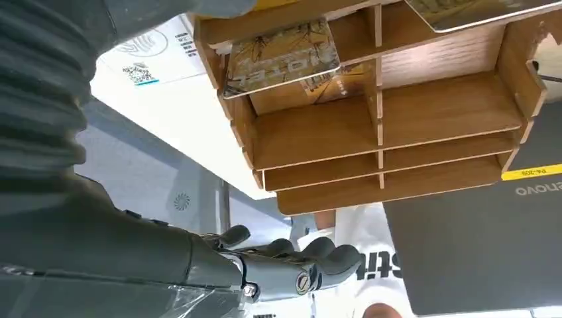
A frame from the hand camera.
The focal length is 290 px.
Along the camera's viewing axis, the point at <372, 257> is eighty-two centimetres out.
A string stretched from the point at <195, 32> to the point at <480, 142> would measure twenty-two centimetres.
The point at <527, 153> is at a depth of thirty-five centimetres.
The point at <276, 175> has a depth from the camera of twenty-five centimetres.
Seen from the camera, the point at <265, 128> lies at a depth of twenty-four centimetres.
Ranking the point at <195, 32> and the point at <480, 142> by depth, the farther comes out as the point at <480, 142>.
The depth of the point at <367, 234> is eighty-five centimetres.
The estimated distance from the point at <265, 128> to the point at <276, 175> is four centimetres.
